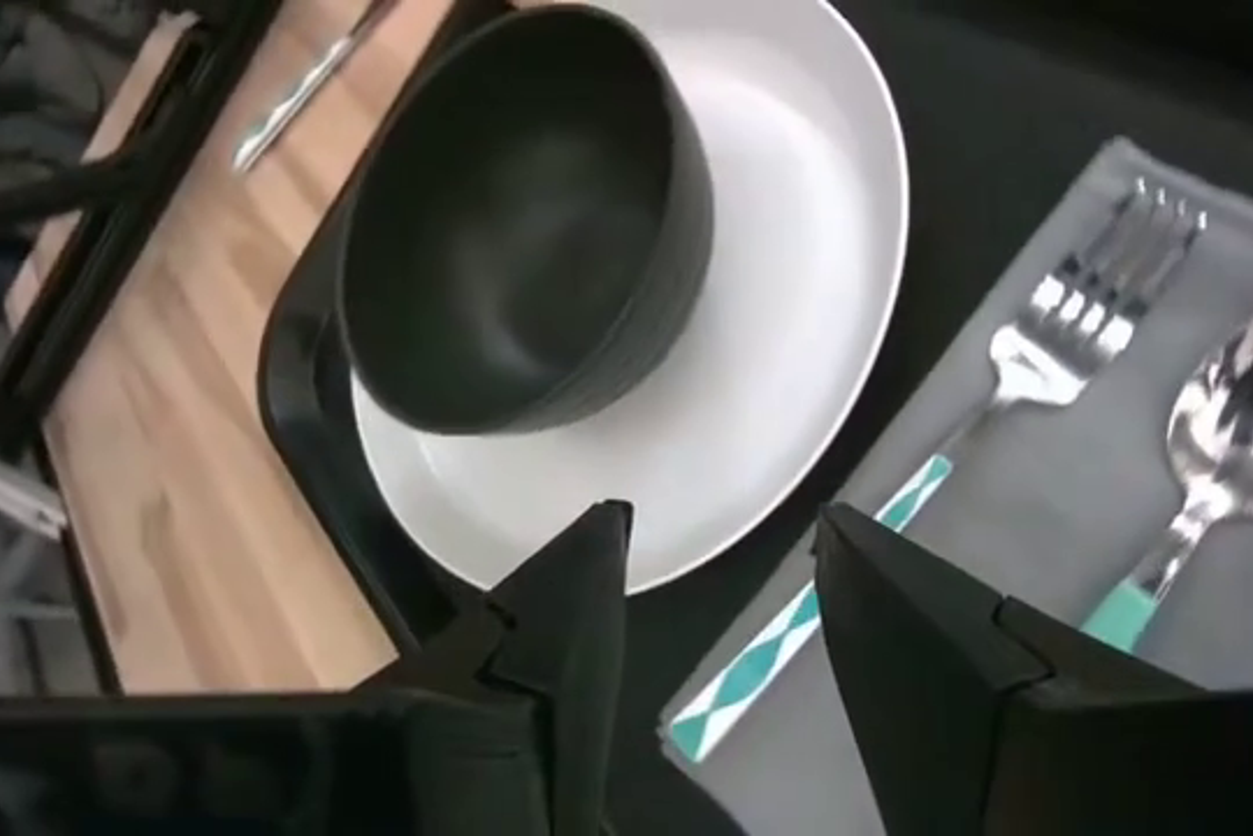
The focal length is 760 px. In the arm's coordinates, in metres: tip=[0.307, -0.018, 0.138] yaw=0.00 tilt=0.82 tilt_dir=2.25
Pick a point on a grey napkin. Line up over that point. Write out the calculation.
Grey napkin: pixel (1047, 514)
Where the gripper would land: (966, 571)
Error right in the picture ≈ 0.023 m
Error up in the picture ≈ 0.016 m
Picture right, in the arm's axes = (cos(yaw), sin(yaw)) = (cos(0.00), sin(0.00)) = (1.000, 0.000)
Picture up, in the arm's axes = (-sin(yaw), cos(yaw)) = (0.000, 1.000)
Move = error right × picture right + error up × picture up = 0.023 × (1.000, 0.000) + 0.016 × (0.000, 1.000) = (0.023, 0.016) m
Target = tip + move = (0.307, -0.018) + (0.023, 0.016) = (0.330, -0.002) m
Length of the move = √(0.023² + 0.016²) = 0.028 m
Lined up to begin with (within 0.02 m)? 0.028 ≥ 0.02, so no
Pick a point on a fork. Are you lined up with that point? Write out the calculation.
Fork: pixel (1068, 335)
Where the gripper would land: (966, 571)
Error right in the picture ≈ 0.035 m
Error up in the picture ≈ 0.068 m
Picture right, in the arm's axes = (cos(yaw), sin(yaw)) = (cos(0.00), sin(0.00)) = (1.000, 0.000)
Picture up, in the arm's axes = (-sin(yaw), cos(yaw)) = (0.000, 1.000)
Move = error right × picture right + error up × picture up = 0.035 × (1.000, 0.000) + 0.068 × (0.000, 1.000) = (0.035, 0.068) m
Target = tip + move = (0.307, -0.018) + (0.035, 0.068) = (0.342, 0.050) m
Length of the move = √(0.035² + 0.068²) = 0.076 m
Lined up (within 0.02 m)? 0.076 ≥ 0.02, so no
